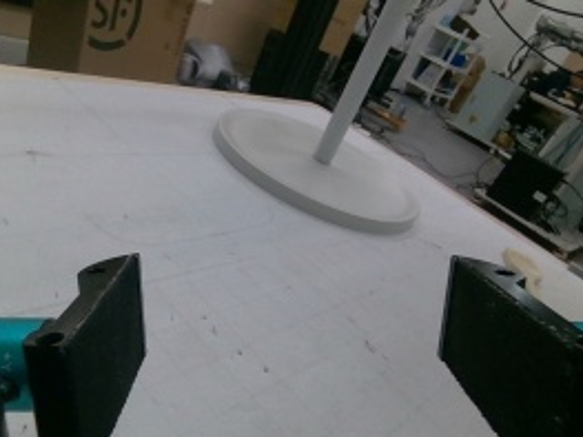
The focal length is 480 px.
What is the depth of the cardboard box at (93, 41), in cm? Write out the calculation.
Physical span ≈ 57.0 cm
Endpoints: (29, 41), (182, 41)
Span in the image = 182 − 29 = 153 px
Distance from the camera = focal length × physical span / span in the image = 480 × 57.0 / 153 = 178.8 cm
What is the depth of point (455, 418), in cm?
24.5
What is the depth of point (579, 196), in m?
2.97
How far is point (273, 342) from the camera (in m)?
0.24
